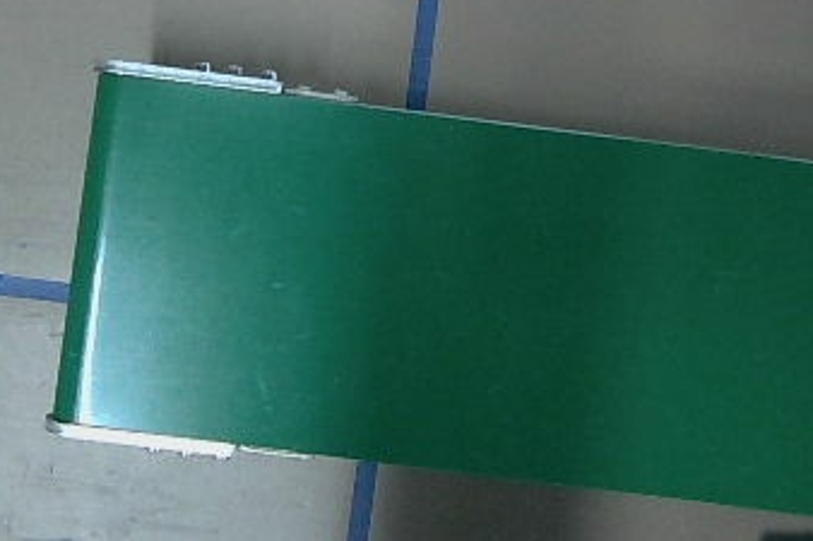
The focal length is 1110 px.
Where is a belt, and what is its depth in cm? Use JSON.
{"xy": [556, 313], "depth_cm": 47.1}
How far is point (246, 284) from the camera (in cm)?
47.2
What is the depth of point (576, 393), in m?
0.469
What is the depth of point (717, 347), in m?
0.469
